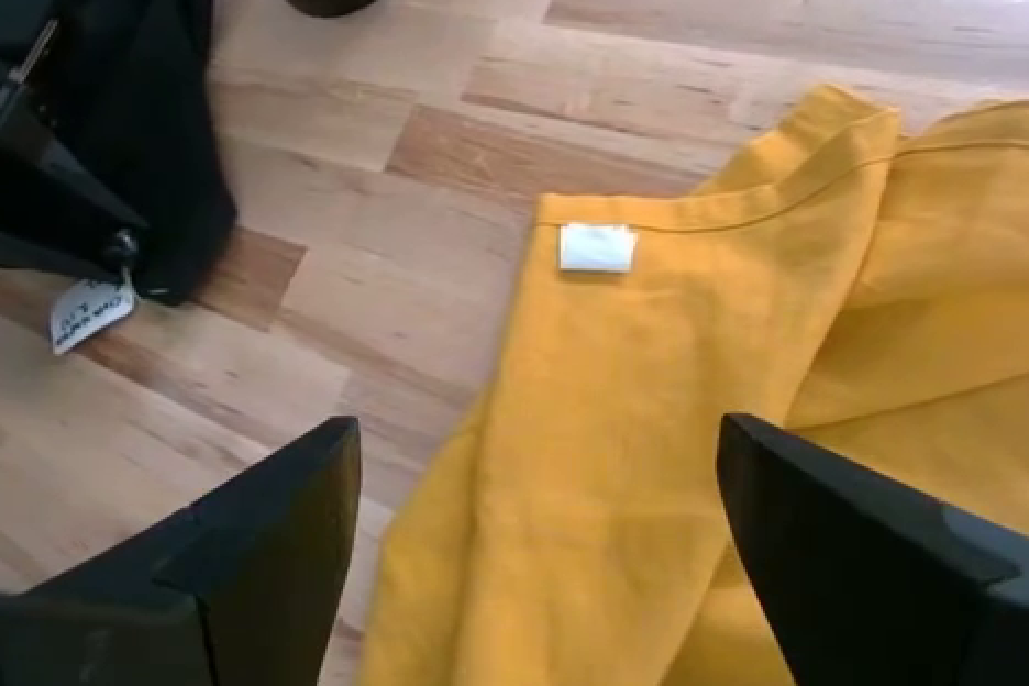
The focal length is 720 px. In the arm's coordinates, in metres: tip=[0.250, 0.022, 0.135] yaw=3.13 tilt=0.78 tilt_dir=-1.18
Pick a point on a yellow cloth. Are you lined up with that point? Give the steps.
Yellow cloth: pixel (893, 291)
Where the gripper would land if lowered vertically: (660, 512)
Offset right in the image ≈ 0.076 m
Offset up in the image ≈ 0.065 m
Image right, in the arm's axes = (cos(yaw), sin(yaw)) = (cos(3.13), sin(3.13)) = (-1.000, 0.012)
Image up, in the arm's axes = (-sin(yaw), cos(yaw)) = (-0.012, -1.000)
Move = offset right * image right + offset up * image up = 0.076 * (-1.000, 0.012) + 0.065 * (-0.012, -1.000) = (-0.077, -0.064) m
New position = tip + move = (0.250, 0.022) + (-0.077, -0.064) = (0.173, -0.042) m
Distance to move = sqrt((-0.077)^2 + (-0.064)^2) = 0.100 m
Lined up (within 0.02 m)? 0.100 >= 0.02, so no
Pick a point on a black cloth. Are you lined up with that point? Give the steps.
Black cloth: pixel (122, 86)
Where the gripper would land if lowered vertically: (660, 512)
Offset right in the image ≈ -0.269 m
Offset up in the image ≈ 0.231 m
Image right, in the arm's axes = (cos(yaw), sin(yaw)) = (cos(3.13), sin(3.13)) = (-1.000, 0.012)
Image up, in the arm's axes = (-sin(yaw), cos(yaw)) = (-0.012, -1.000)
Move = offset right * image right + offset up * image up = -0.269 * (-1.000, 0.012) + 0.231 * (-0.012, -1.000) = (0.266, -0.234) m
New position = tip + move = (0.250, 0.022) + (0.266, -0.234) = (0.516, -0.212) m
Distance to move = sqrt(0.266^2 + (-0.234)^2) = 0.354 m
Lined up (within 0.02 m)? 0.354 >= 0.02, so no
